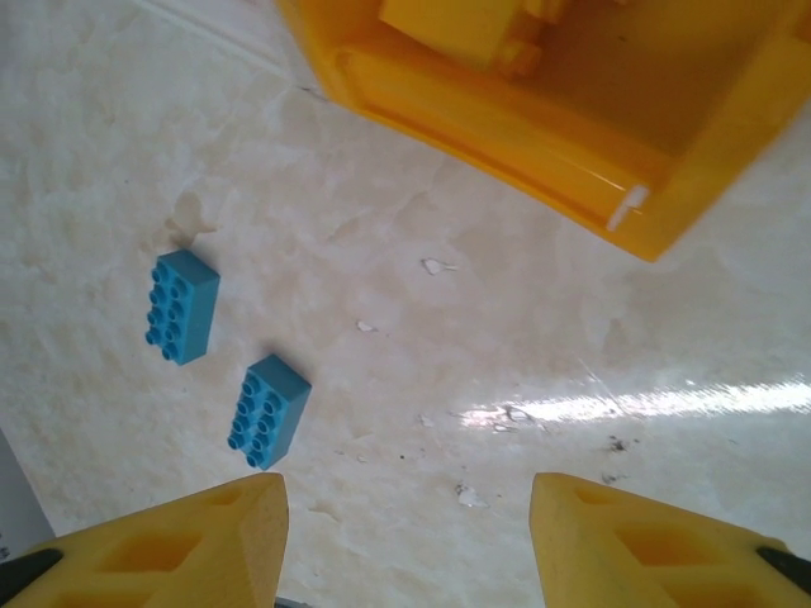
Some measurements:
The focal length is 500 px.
The orange lego seen at (456, 25) lies roughly 12cm from the fingertips.
